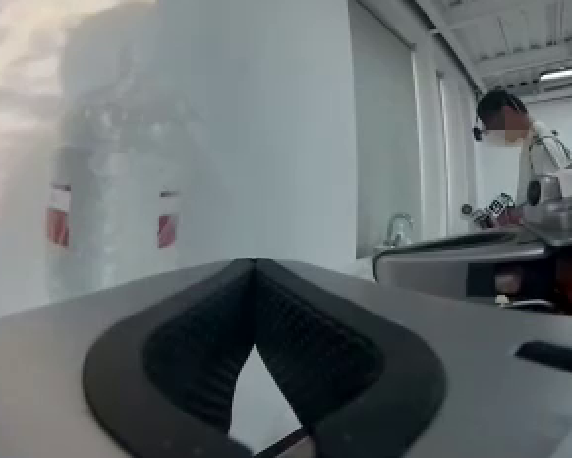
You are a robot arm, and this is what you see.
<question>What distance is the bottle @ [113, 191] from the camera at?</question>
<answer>approximately 42.4 cm</answer>
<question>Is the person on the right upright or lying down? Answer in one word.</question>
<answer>Upright</answer>
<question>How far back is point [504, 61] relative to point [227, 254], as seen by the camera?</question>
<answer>approximately 234.9 cm</answer>
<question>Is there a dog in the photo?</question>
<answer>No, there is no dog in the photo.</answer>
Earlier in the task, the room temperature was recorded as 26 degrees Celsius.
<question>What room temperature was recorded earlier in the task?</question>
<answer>The recorded room temperature was 26 degrees Celsius.</answer>
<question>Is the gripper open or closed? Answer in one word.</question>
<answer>Closed</answer>
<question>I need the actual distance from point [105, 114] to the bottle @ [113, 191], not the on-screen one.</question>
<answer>approximately 12.6 cm</answer>
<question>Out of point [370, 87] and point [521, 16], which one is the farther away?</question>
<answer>point [521, 16]</answer>
